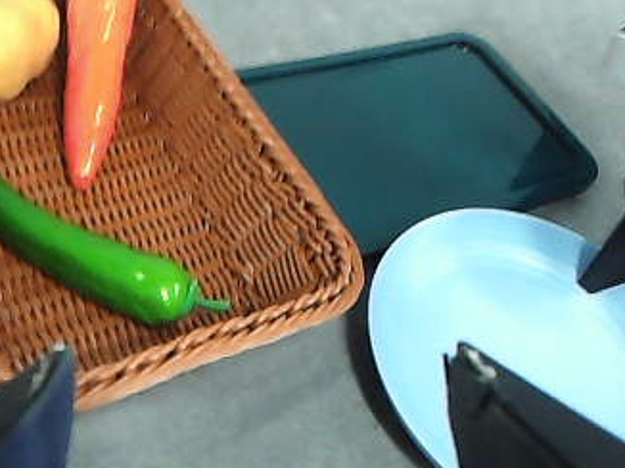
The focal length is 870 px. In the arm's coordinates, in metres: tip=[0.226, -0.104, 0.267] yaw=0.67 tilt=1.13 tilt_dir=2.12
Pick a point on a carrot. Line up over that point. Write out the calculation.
Carrot: pixel (92, 64)
Spot straight below the gripper: below the picture
Gap right in the picture ≈ -0.048 m
Gap up in the picture ≈ 0.310 m
Picture right, in the arm's axes = (cos(yaw), sin(yaw)) = (cos(0.67), sin(0.67)) = (0.784, 0.621)
Picture up, in the arm's axes = (-sin(yaw), cos(yaw)) = (-0.621, 0.784)
Move = gap right × picture right + gap up × picture up = -0.048 × (0.784, 0.621) + 0.310 × (-0.621, 0.784) = (-0.230, 0.213) m
Goal = tip + move = (0.226, -0.104) + (-0.230, 0.213) = (-0.004, 0.109) m
Distance to move = √((-0.230)² + 0.213²) = 0.313 m
Already lined up (within 0.02 m)? 0.313 ≥ 0.02, so no
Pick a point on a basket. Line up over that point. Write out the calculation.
Basket: pixel (269, 169)
Spot straight below the gripper: below the picture
Gap right in the picture ≈ 0.051 m
Gap up in the picture ≈ 0.251 m
Picture right, in the arm's axes = (cos(yaw), sin(yaw)) = (cos(0.67), sin(0.67)) = (0.784, 0.621)
Picture up, in the arm's axes = (-sin(yaw), cos(yaw)) = (-0.621, 0.784)
Move = gap right × picture right + gap up × picture up = 0.051 × (0.784, 0.621) + 0.251 × (-0.621, 0.784) = (-0.116, 0.228) m
Goal = tip + move = (0.226, -0.104) + (-0.116, 0.228) = (0.110, 0.124) m
Distance to move = √((-0.116)² + 0.228²) = 0.256 m
Already lined up (within 0.02 m)? 0.256 ≥ 0.02, so no
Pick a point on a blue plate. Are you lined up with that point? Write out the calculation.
Blue plate: pixel (480, 294)
Spot straight below the gripper: below the picture
Gap right in the picture ≈ 0.193 m
Gap up in the picture ≈ 0.239 m
Picture right, in the arm's axes = (cos(yaw), sin(yaw)) = (cos(0.67), sin(0.67)) = (0.784, 0.621)
Picture up, in the arm's axes = (-sin(yaw), cos(yaw)) = (-0.621, 0.784)
Move = gap right × picture right + gap up × picture up = 0.193 × (0.784, 0.621) + 0.239 × (-0.621, 0.784) = (0.003, 0.307) m
Goal = tip + move = (0.226, -0.104) + (0.003, 0.307) = (0.229, 0.203) m
Distance to move = √(0.003² + 0.307²) = 0.307 m
Lined up (within 0.02 m)? 0.307 ≥ 0.02, so no
